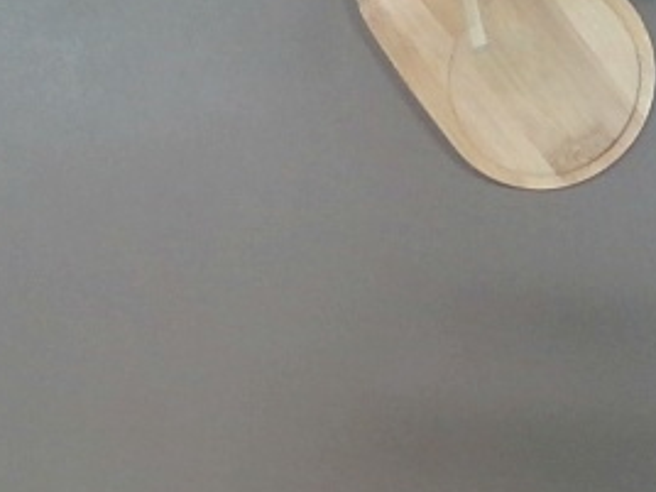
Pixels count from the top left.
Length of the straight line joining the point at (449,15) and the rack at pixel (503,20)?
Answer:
3.4 centimetres.
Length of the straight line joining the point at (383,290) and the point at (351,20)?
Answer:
17.4 centimetres.
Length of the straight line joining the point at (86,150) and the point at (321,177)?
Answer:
15.4 centimetres.
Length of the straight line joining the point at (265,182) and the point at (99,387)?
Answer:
17.8 centimetres.
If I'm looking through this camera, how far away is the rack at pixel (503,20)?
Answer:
60.2 centimetres.
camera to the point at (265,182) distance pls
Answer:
62.0 centimetres.
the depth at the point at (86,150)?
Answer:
61.8 centimetres.
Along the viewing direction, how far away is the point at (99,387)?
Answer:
63.2 centimetres.
